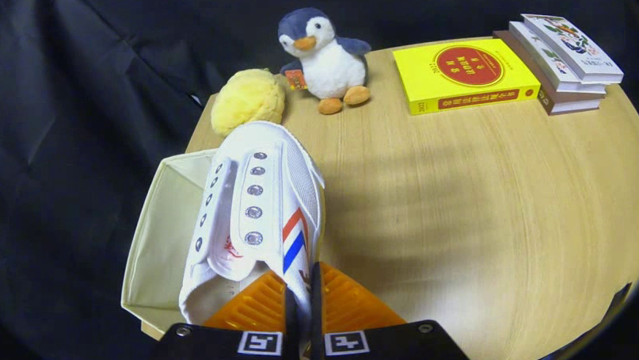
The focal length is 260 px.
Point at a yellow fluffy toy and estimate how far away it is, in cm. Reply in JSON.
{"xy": [247, 100], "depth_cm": 45.9}
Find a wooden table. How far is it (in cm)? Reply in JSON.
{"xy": [484, 194], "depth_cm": 29.2}
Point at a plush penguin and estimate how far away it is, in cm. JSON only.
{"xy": [324, 59], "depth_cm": 42.3}
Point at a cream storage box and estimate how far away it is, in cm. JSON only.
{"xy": [156, 243], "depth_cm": 31.3}
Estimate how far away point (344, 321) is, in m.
0.08
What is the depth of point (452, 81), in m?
0.38
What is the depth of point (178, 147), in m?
1.02
